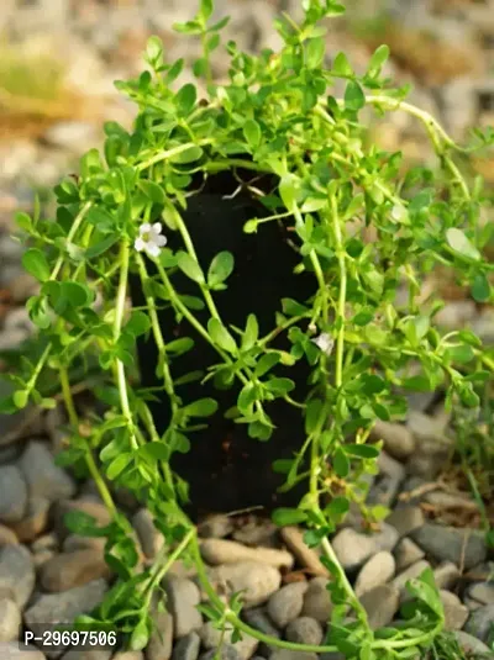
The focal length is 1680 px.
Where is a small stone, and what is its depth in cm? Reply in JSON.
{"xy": [243, 554], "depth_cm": 62.8}
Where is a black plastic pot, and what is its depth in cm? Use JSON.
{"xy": [247, 291], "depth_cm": 60.4}
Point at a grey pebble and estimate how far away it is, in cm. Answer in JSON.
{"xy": [64, 605], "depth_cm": 60.9}
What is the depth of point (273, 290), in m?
0.602
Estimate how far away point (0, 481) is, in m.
0.669
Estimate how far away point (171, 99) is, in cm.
57.8
